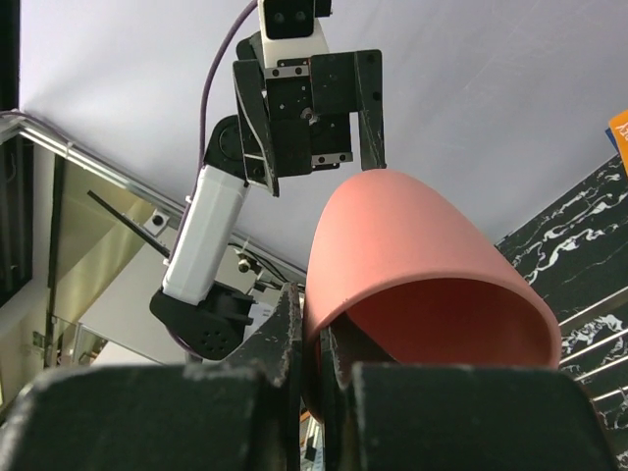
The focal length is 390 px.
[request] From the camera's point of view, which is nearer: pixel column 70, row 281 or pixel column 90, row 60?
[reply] Between pixel column 70, row 281 and pixel column 90, row 60, the one more in the foreground is pixel column 90, row 60.
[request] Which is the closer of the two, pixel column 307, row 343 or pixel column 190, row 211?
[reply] Between pixel column 307, row 343 and pixel column 190, row 211, the lens is nearest to pixel column 307, row 343.
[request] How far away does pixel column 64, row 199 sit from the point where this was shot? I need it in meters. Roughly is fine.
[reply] Seen from the camera, pixel column 64, row 199 lies at a depth of 2.89 m.
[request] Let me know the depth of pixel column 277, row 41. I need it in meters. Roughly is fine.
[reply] From the lens, pixel column 277, row 41 is about 0.33 m away.
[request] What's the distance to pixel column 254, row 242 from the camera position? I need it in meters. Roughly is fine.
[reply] Pixel column 254, row 242 appears at a camera distance of 0.89 m.
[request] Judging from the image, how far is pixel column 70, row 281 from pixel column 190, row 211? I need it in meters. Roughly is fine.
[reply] Between pixel column 70, row 281 and pixel column 190, row 211, the distance is 3.97 m.
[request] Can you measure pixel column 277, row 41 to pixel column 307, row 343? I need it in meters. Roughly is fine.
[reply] Taking depth into account, pixel column 277, row 41 and pixel column 307, row 343 are 0.30 m apart.
